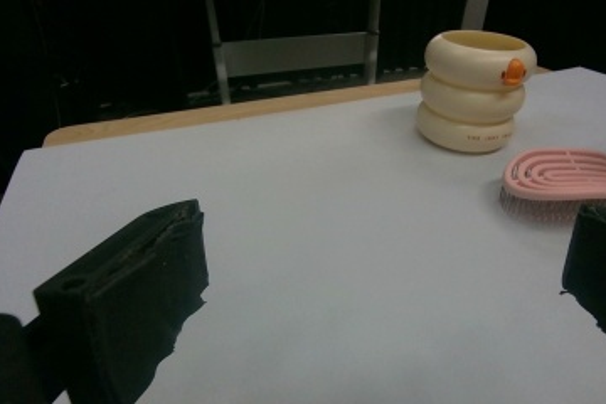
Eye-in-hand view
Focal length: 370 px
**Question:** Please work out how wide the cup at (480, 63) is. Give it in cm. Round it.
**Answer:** The cup at (480, 63): about 10 cm.

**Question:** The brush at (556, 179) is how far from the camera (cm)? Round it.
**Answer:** Roughly 28 cm from the viewpoint.

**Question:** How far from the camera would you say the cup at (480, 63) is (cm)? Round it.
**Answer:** The camera is 32 cm from the cup at (480, 63).

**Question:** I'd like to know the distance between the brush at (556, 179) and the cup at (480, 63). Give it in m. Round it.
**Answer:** Looks like 0.12 m.

